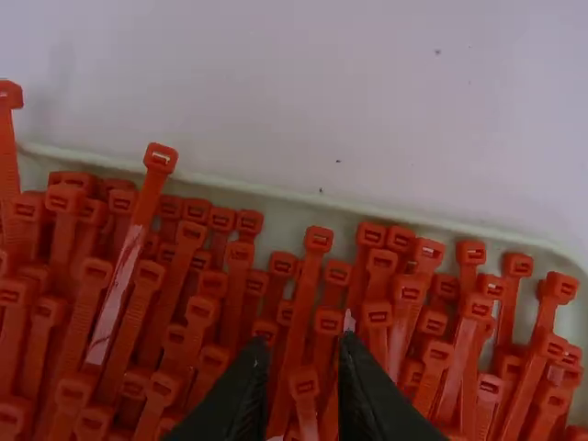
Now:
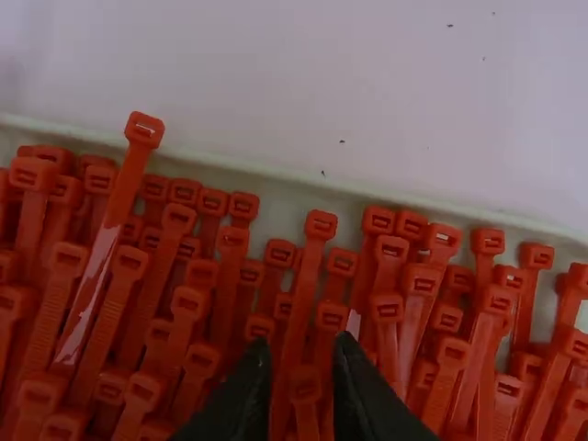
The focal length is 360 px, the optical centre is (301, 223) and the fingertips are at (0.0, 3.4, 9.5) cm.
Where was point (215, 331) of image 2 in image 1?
[224, 335]
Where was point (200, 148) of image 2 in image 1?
[209, 169]
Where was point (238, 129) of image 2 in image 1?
[243, 151]
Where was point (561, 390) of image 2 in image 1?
[538, 387]
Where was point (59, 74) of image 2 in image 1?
[83, 106]
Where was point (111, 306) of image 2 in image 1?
[133, 313]
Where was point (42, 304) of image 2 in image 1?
[74, 313]
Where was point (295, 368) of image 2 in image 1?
[296, 367]
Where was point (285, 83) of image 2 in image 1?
[286, 108]
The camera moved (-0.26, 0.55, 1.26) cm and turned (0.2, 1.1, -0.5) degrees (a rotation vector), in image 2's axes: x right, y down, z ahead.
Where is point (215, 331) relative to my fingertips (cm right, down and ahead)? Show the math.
Same point in image 1: (224, 335)
Lens distortion: small
Corrected for the turn = (224, 335) rotated by (-0.2, -1.1, 0.5) degrees = (216, 336)
Shift in y = 336 - 331 = 5 px, too small to triangulate
Estimated depth ≈ 10.8 cm
Right of the camera = (x - centre x) · depth / focal length = (215 - 301) · 10.8 / 360 = -2.6 cm
Down from the camera = (y - centre y) · depth / focal length = (331 - 223) · 10.8 / 360 = 3.2 cm
Offset = (right, down, depth) - fingertips = (-2.6, 3.2, 10.8) - (0.0, 3.4, 9.5) = (-2.6, -0.2, 1.3) cm
Between the fingers? maybe
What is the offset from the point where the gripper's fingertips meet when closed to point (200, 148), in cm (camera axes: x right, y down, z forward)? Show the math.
Same point in image 1: (209, 169)
Lens distortion: small
Corrected for the turn = (209, 169) rotated by (-0.2, -1.1, 0.5) degrees = (202, 169)
Shift in y = 169 - 148 = 21 px
Pixels from centre = 169 - 223 = -54 px
Depth = (focal length · move down - pixels from centre · move ahead) / shift = (360 · 0.55 - (-54) · 1.26) / 21 = (198 - (-68.04)) / 21 = 266.04 / 21 = 12.7 cm
Right of the camera = (x - centre x) · depth / focal length = (200 - 301) · 12.7 / 360 = -3.6 cm
Down from the camera = (y - centre y) · depth / focal length = (148 - 223) · 12.7 / 360 = -2.6 cm
Offset = (right, down, depth) - fingertips = (-3.6, -2.6, 12.7) - (0.0, 3.4, 9.5) = (-3.6, -6.0, 3.2) cm
Between the fingers? no
